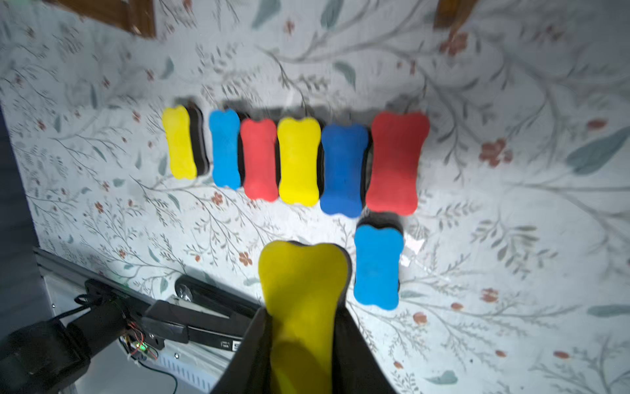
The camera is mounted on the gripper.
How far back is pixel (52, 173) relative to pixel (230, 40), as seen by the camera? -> around 0.177 metres
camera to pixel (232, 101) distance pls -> around 0.225 metres
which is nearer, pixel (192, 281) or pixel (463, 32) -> pixel (463, 32)
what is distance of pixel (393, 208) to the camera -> around 0.170 metres
